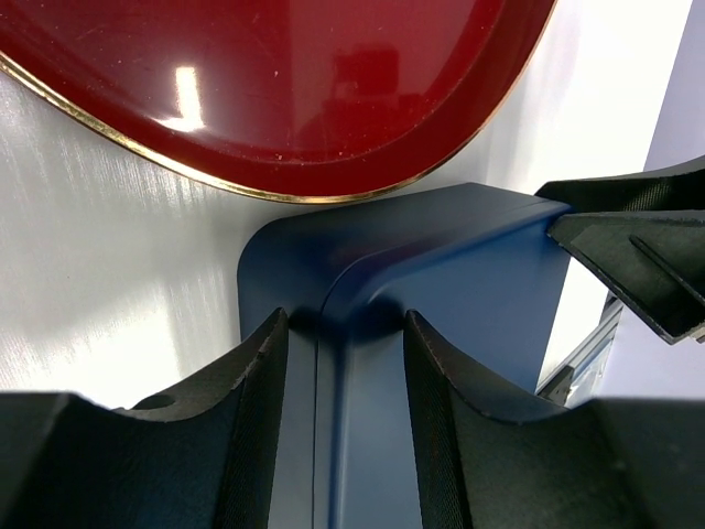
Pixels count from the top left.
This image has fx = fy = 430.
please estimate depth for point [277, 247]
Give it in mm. 158
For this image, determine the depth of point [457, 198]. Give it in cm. 22.6
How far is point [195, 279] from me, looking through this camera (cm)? 16.0
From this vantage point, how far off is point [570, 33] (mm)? 294
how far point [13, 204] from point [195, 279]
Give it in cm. 6.0
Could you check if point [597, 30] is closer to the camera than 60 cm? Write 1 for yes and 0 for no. 1
